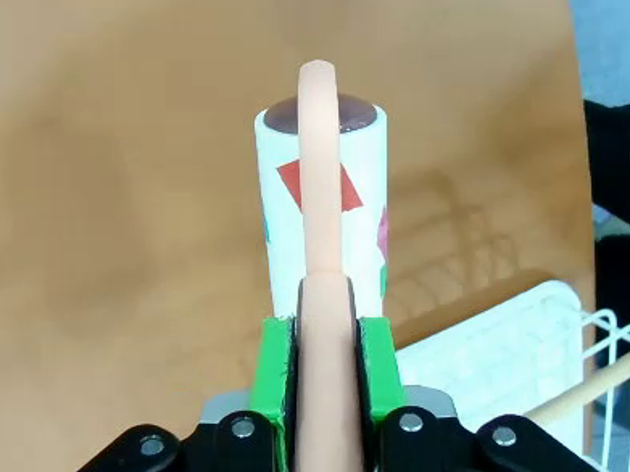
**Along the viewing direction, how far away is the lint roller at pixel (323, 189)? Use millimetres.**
155 mm

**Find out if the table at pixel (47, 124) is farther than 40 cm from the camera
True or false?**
false

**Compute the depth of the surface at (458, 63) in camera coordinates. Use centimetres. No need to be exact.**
38 cm

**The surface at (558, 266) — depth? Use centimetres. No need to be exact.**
46 cm

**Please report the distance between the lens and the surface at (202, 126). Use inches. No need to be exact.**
14 in

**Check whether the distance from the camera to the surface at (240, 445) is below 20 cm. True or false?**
true

